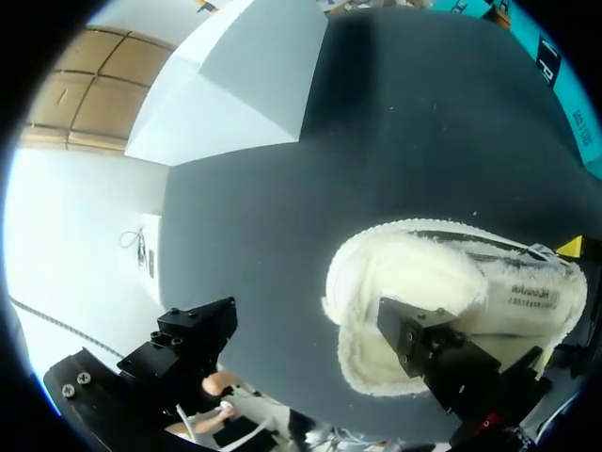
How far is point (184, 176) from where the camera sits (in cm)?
34.7

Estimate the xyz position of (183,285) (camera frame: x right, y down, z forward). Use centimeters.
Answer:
(-24.7, 10.8, 33.5)

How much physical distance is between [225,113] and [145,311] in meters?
1.493

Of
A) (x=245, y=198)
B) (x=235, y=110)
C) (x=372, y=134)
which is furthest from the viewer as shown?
(x=245, y=198)

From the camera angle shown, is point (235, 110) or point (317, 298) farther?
point (317, 298)

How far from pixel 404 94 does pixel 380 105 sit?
1.28 inches

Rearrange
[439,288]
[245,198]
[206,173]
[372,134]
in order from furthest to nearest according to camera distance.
[206,173] → [245,198] → [372,134] → [439,288]

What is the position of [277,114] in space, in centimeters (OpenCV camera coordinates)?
(-3.0, -11.7, 17.2)

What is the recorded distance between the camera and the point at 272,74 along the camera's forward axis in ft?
0.484

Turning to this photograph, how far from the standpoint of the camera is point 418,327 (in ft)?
0.212

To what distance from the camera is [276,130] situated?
18.9 cm

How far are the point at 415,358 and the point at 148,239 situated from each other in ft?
3.866

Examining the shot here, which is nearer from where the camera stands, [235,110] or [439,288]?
[439,288]

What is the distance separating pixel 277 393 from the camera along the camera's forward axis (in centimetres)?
21.6

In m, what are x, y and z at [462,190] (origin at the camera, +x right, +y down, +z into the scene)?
(0.135, -0.036, 0.130)

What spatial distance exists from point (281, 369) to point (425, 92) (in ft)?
1.205

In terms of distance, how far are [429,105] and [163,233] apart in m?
0.558

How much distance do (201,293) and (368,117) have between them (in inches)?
13.96

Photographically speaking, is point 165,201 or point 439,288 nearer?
point 439,288

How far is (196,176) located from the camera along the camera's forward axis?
1.052ft

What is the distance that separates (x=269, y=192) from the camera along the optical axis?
0.753 ft

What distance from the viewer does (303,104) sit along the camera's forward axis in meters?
0.204

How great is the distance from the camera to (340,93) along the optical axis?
0.189m
